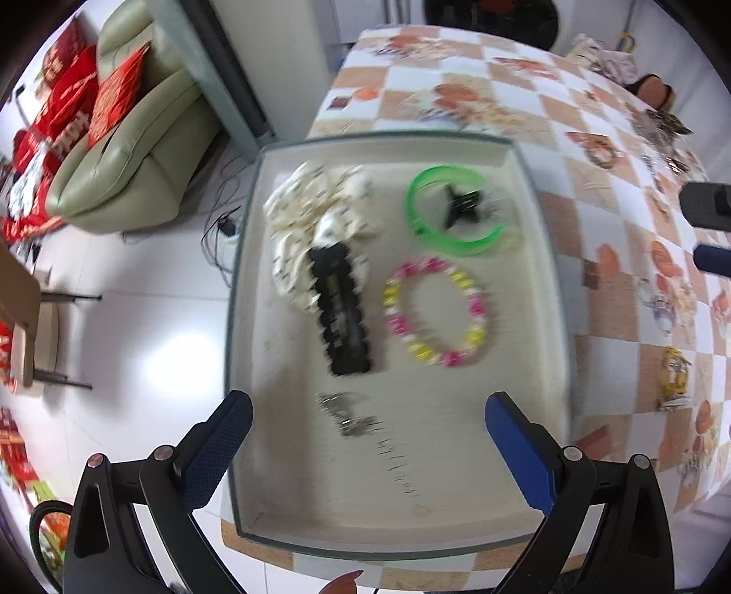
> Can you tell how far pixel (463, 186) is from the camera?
About 201 mm
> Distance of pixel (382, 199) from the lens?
About 207 mm
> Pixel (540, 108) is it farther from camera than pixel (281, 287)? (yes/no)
Yes
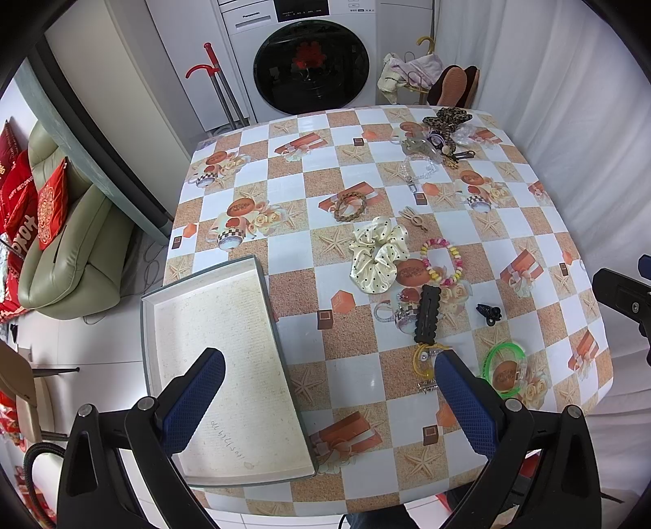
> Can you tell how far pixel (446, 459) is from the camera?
About 231 mm
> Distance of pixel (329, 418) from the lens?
About 273 mm
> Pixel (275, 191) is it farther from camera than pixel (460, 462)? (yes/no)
Yes
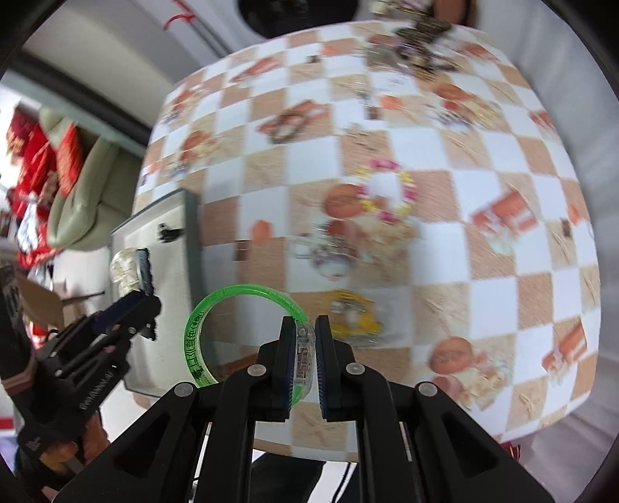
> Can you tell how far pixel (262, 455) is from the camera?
About 336 mm
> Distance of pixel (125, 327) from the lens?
About 135 mm
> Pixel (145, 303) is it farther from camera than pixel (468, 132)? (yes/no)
No
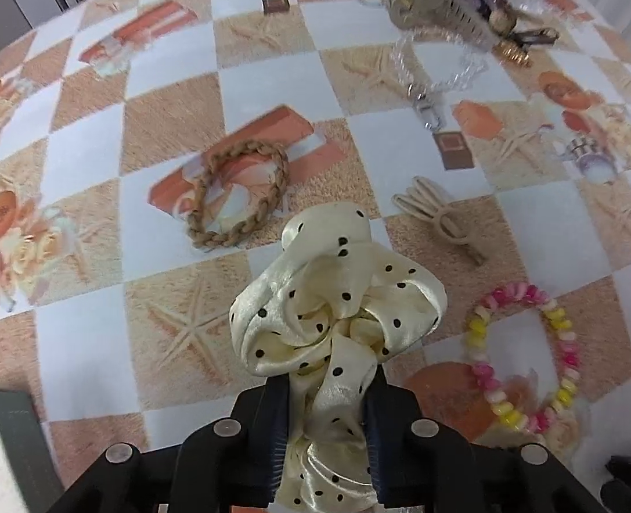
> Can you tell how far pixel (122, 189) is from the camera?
About 179 mm
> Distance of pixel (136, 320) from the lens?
About 156 mm
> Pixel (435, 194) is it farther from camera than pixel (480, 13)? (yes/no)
No
